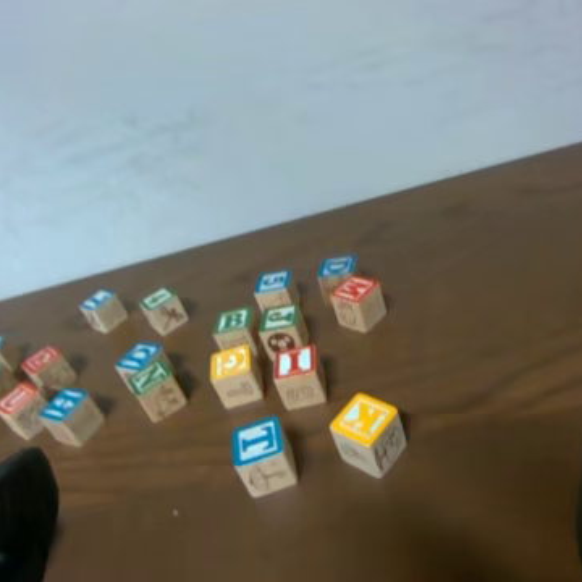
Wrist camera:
How far is the yellow block near (x=366, y=417) from the end of the gripper fingers? [cm] A rough figure will do. Number only. 22
